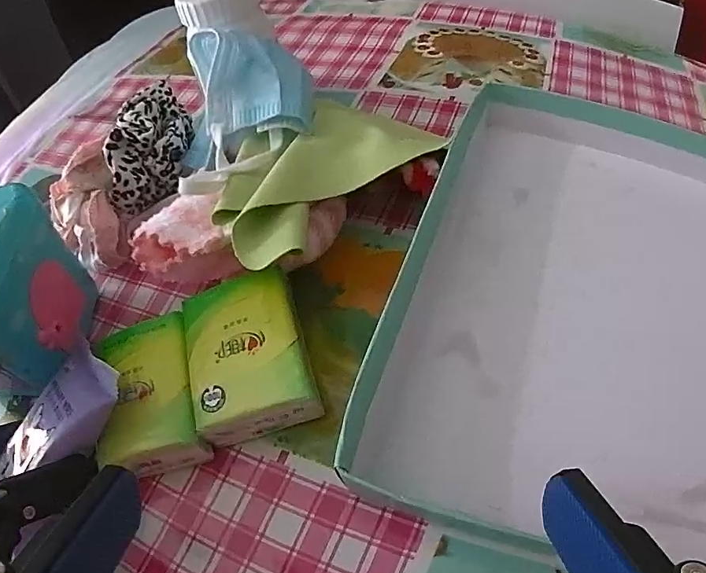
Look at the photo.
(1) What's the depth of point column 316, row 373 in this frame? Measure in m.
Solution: About 0.197 m from the camera.
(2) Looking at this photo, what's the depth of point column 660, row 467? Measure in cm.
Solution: Looks like 14.8 cm.
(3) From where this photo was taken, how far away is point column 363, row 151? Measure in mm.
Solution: 224 mm or so.
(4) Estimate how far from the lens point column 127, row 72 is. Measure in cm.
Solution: I'd estimate 39.9 cm.
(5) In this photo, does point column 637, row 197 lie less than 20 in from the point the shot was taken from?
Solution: yes
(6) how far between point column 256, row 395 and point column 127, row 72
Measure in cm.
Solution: They're about 38.4 cm apart.
